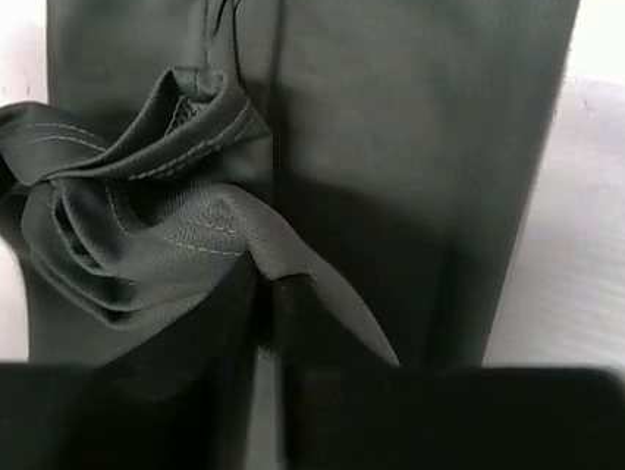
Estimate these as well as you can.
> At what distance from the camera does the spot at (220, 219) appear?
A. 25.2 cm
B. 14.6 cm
B.
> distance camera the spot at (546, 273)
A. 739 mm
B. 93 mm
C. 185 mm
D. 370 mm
C.
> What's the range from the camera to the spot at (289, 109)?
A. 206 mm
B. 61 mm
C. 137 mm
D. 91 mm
A.
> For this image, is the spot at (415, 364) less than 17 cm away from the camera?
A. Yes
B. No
B.
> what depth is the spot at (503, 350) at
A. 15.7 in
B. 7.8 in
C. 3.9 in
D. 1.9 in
B.
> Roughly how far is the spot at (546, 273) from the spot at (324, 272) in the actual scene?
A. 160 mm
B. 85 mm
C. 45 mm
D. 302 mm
B.
